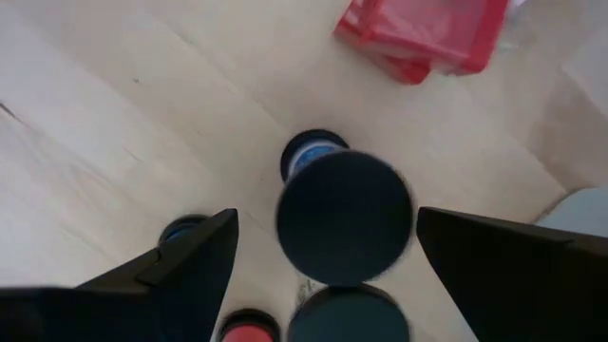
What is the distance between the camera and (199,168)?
19.2cm

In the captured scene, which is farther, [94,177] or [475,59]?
[94,177]

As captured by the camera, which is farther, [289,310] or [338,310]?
[289,310]

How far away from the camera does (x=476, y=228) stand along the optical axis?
8.1cm

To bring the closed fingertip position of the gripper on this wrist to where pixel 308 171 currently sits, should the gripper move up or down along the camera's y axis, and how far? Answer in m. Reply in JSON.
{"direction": "up", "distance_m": 0.018}

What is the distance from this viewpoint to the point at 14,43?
17.2 cm

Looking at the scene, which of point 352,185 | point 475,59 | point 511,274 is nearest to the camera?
point 511,274

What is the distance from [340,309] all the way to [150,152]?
5.81 inches

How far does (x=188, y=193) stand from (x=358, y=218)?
13.2 centimetres

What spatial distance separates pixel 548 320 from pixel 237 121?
0.166 m

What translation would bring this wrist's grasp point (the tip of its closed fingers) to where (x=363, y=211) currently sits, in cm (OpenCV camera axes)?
(0.9, -0.6, -1.2)

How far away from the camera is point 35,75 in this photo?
17.6cm

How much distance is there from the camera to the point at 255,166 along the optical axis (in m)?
0.194

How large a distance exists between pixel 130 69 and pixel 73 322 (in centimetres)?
17.5

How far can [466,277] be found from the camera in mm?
83

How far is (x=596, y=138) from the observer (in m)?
0.202

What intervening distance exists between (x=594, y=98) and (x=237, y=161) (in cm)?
23.2

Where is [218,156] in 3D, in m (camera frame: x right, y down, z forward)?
(-0.053, -0.009, 0.191)

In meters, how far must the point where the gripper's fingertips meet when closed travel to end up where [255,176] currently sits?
0.096

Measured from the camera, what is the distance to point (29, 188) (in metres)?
0.189

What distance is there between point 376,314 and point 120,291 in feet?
0.274

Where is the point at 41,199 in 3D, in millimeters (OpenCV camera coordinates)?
(-164, 18, 191)

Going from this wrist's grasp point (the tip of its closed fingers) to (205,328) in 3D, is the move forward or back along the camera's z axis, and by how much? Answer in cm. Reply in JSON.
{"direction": "back", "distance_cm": 3.0}

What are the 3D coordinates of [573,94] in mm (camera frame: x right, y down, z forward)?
(173, -49, 195)

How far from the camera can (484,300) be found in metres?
0.076

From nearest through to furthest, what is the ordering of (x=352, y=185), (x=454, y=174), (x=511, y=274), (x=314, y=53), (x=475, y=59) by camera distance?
(x=511, y=274) < (x=352, y=185) < (x=475, y=59) < (x=314, y=53) < (x=454, y=174)
